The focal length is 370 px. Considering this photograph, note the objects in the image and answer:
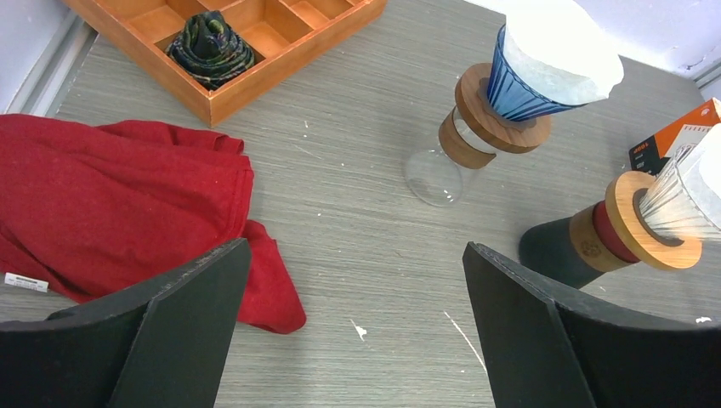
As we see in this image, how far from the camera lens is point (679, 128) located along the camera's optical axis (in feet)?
1.807

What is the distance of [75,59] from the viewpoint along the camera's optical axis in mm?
395

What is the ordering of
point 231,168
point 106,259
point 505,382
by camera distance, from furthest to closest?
1. point 231,168
2. point 106,259
3. point 505,382

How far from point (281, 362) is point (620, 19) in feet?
2.928

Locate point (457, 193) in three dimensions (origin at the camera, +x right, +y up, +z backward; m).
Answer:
(0.122, 0.017, -0.465)

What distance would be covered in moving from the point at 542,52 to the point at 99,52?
445 mm

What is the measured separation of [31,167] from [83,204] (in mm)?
43

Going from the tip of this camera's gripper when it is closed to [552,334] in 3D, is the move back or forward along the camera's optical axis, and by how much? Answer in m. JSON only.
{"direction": "back", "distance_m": 0.068}

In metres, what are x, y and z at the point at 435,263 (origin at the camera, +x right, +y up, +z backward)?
(0.085, -0.065, -0.415)

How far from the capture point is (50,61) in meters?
0.396

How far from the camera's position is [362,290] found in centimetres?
37.5

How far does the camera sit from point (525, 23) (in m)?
0.271

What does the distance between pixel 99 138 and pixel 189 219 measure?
10.5 centimetres

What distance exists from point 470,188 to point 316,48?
0.887 ft

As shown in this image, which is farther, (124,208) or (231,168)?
(231,168)

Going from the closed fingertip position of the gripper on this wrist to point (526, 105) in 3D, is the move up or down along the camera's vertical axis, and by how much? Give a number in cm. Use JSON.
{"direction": "up", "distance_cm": 10.1}

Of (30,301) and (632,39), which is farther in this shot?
(632,39)

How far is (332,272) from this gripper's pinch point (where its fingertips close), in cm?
23.1

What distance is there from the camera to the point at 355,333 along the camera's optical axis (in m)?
0.355

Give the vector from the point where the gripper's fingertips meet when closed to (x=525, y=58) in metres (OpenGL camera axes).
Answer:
(0.121, 0.125, -0.114)

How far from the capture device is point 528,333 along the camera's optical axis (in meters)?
0.093

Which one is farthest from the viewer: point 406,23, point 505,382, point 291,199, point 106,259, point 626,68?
point 626,68

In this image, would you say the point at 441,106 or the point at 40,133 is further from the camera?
the point at 441,106

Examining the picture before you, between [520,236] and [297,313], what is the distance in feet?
1.003

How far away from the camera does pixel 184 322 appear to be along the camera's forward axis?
95 millimetres

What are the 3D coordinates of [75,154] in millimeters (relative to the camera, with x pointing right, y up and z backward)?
(-229, 42, -292)

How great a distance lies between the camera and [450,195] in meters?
0.460
